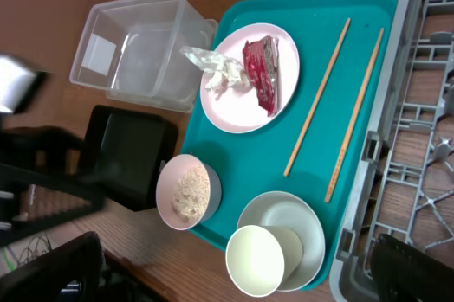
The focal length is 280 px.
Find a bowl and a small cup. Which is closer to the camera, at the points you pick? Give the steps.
Bowl: pixel (183, 163), depth ~ 48.0 cm
Small cup: pixel (264, 254), depth ~ 31.6 cm
Depths: 31.6 < 48.0
Answer: small cup
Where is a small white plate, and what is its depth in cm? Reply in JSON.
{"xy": [235, 114], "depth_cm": 47.3}
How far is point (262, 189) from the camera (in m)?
0.423
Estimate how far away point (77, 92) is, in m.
0.819
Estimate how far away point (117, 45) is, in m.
0.690
